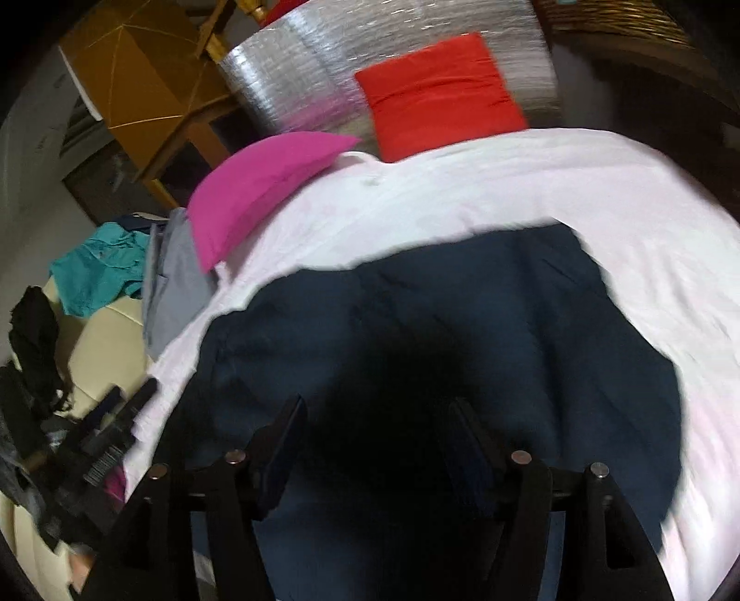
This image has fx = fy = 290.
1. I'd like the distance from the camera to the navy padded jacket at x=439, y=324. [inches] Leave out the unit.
8.1
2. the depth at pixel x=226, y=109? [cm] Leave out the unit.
67.8
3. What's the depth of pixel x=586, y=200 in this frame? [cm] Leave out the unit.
26.8
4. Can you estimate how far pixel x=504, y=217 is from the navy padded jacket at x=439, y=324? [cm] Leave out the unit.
20.6
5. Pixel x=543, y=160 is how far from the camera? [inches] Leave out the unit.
14.1
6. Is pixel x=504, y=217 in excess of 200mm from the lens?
yes
